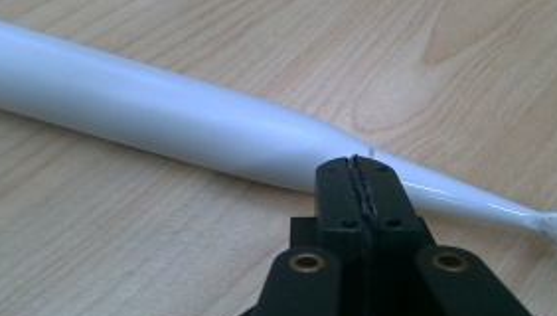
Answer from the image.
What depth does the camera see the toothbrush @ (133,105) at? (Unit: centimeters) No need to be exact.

Approximately 13 centimeters.

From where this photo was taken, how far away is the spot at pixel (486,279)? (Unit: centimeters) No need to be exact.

Roughly 6 centimeters.

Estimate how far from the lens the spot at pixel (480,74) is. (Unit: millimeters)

About 166 millimeters.

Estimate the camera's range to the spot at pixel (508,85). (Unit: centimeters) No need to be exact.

It's roughly 16 centimeters from the lens.

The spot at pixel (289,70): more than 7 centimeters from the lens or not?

Yes

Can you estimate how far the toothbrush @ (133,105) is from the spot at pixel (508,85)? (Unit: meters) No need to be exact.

Straight line: 0.14 meters.

